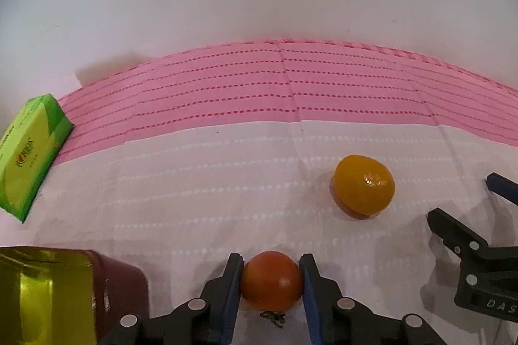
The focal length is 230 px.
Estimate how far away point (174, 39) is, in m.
0.215
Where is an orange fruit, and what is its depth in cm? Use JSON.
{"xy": [364, 185], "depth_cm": 12.3}
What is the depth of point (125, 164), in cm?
16.2
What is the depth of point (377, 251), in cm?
13.3
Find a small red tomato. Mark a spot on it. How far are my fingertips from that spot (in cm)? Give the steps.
Where the fingertips would meet: pixel (271, 261), depth ≈ 13.1 cm
Small red tomato: pixel (271, 282), depth ≈ 9.8 cm
Ahead = object depth - fingertip depth = 9.8 - 13.1 = -3.3 cm
Right of the fingertips ≈ 0.0 cm
Down from the fingertips ≈ 0.1 cm
Total distance = sqrt(ahead^2 + right^2 + down^2) = sqrt((-3.3)^2 + 0.0^2 + 0.1^2) = 3.3 cm
